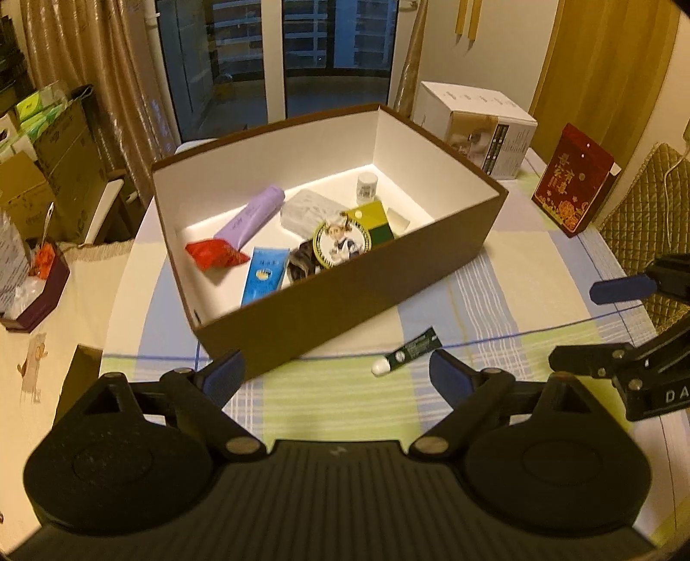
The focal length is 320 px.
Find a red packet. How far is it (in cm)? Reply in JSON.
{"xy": [216, 254], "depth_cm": 33.5}
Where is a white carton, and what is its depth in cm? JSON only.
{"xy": [478, 124], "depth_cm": 41.5}
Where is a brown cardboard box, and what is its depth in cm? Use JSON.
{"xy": [366, 284], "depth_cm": 27.0}
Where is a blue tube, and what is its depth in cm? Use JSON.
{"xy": [265, 277], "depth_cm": 34.7}
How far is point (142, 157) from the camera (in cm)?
119.2
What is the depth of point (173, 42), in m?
1.182
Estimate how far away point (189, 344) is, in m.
0.303
